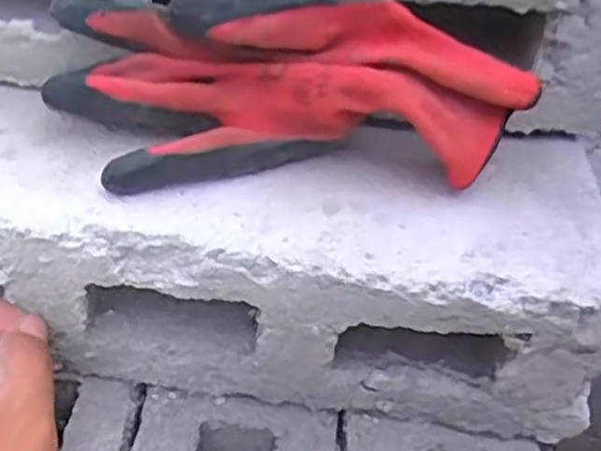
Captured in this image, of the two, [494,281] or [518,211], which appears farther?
[518,211]

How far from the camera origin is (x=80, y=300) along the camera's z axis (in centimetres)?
32.4

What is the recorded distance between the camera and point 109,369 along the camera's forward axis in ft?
1.175

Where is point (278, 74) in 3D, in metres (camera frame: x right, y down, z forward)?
(-0.010, -0.067, 0.328)

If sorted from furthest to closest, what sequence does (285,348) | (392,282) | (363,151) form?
(363,151), (285,348), (392,282)

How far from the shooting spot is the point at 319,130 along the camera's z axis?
0.335 meters

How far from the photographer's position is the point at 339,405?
1.188 feet

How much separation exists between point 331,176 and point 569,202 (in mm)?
114

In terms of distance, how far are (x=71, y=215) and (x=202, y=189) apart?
0.057 meters

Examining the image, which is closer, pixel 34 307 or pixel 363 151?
pixel 34 307

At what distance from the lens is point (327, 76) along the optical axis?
321 mm

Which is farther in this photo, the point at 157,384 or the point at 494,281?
the point at 157,384

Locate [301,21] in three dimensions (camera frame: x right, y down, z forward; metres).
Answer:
(0.000, -0.086, 0.312)

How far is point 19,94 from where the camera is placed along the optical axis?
368 millimetres

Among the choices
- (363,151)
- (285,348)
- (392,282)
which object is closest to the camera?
(392,282)

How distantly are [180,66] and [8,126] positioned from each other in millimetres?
87

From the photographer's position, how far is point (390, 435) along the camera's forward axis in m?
0.358

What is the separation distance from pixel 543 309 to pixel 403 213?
0.073 metres

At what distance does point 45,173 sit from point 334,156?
132mm

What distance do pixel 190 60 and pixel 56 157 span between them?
0.243ft

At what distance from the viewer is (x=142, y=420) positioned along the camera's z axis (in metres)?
0.357

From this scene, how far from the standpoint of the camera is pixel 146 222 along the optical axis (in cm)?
31.0

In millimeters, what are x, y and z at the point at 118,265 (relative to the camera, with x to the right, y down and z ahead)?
(-76, 17, 313)
